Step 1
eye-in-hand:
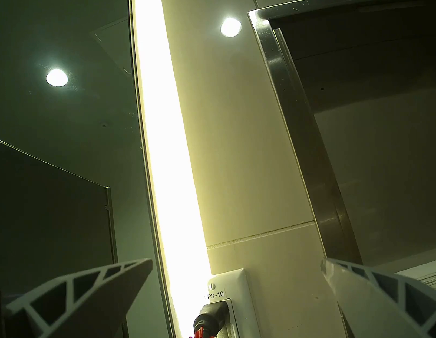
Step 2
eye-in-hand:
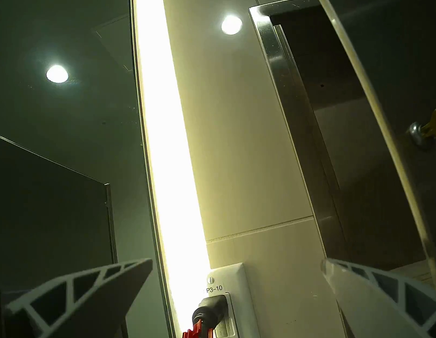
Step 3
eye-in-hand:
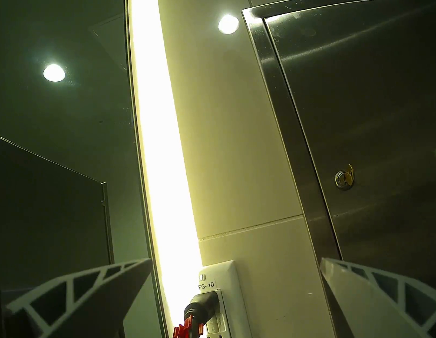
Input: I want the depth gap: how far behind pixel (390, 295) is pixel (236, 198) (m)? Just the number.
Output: 0.221
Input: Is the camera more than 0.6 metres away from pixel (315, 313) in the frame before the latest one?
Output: No.
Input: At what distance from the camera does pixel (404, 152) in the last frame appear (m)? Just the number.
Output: 0.275
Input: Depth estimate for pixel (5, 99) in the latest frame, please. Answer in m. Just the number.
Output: 1.413
